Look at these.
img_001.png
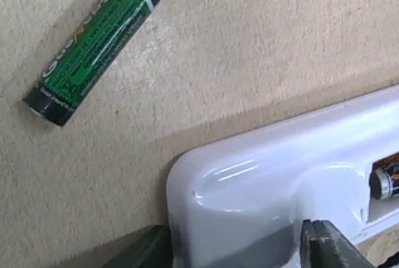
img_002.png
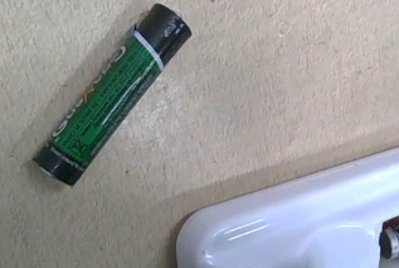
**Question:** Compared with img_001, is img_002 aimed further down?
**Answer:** no

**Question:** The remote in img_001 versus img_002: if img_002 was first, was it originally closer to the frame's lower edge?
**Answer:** yes

